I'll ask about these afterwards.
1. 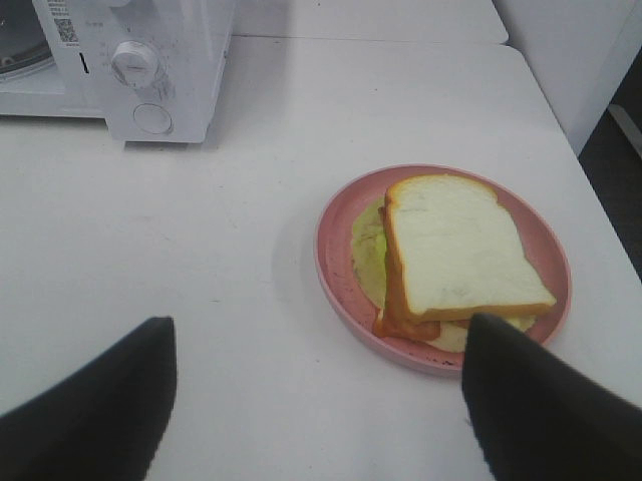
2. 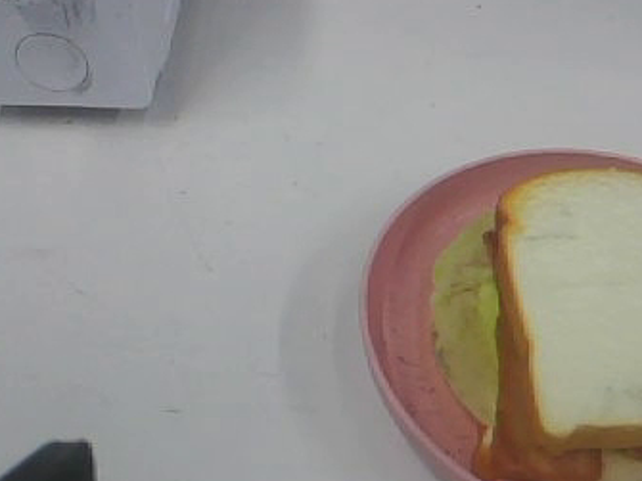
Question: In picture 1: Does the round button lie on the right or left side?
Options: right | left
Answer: left

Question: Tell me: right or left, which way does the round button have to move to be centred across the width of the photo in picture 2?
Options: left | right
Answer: right

